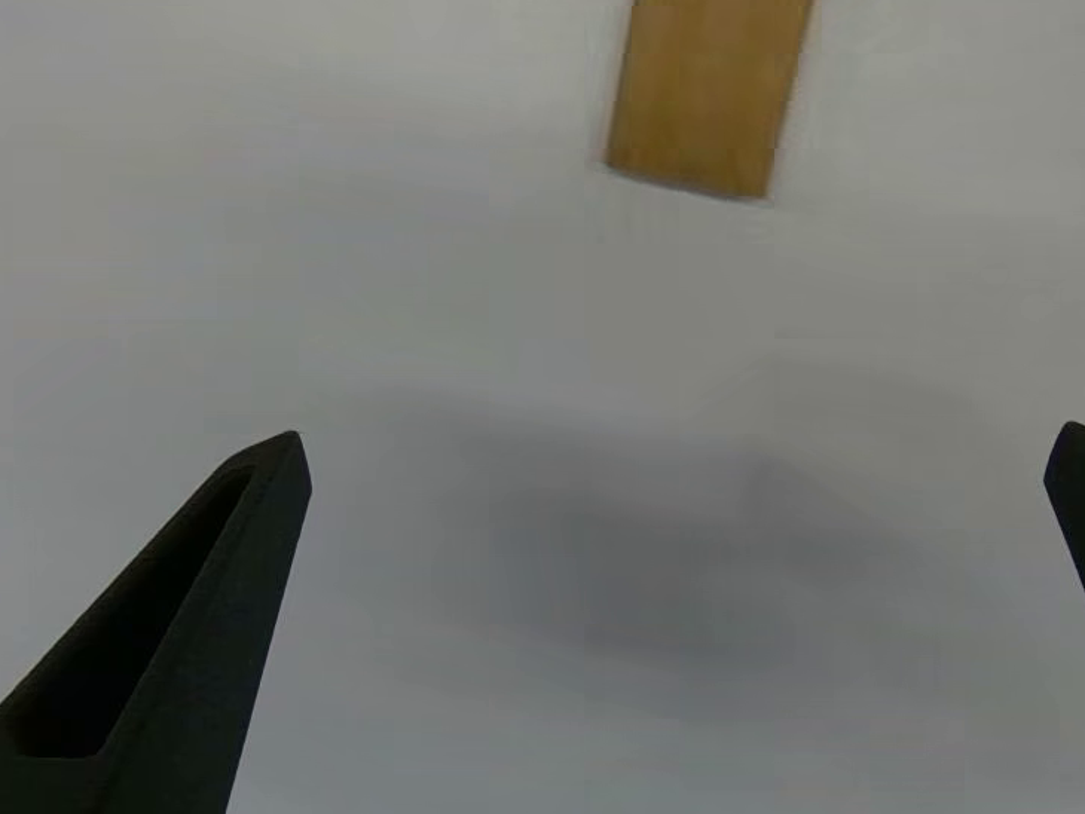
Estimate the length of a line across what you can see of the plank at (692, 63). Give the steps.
Actual size ≈ 3.5 cm
Endpoints: (625, 50), (795, 83)
Size in pixels = √((795 − 625)² + (83 − 50)²) = 173 px
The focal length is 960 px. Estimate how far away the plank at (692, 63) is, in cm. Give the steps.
Distance = focal length × actual size ÷ size in pixels = 960 × 3.5 ÷ 173 = 19.4 cm
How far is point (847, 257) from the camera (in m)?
0.219
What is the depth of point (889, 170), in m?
0.213
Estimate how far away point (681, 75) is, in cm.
19.4
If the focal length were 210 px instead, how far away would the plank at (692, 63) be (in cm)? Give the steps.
Distance = focal length × actual size ÷ size in pixels = 210 × 3.5 ÷ 173 = 4.2 cm
